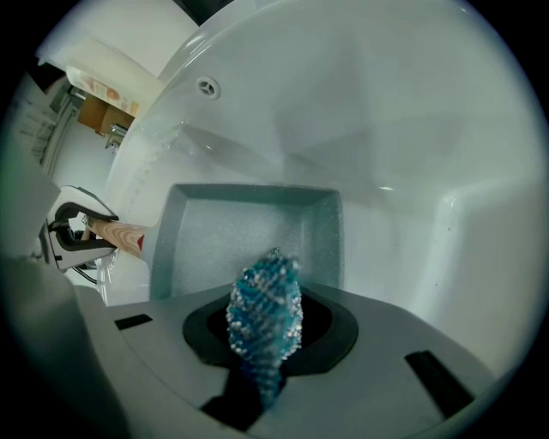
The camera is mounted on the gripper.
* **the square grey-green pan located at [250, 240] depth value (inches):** 6
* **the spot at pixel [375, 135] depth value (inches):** 3
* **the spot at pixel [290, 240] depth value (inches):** 6
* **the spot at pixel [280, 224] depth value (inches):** 6
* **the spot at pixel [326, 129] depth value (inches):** 3
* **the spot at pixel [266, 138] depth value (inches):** 5
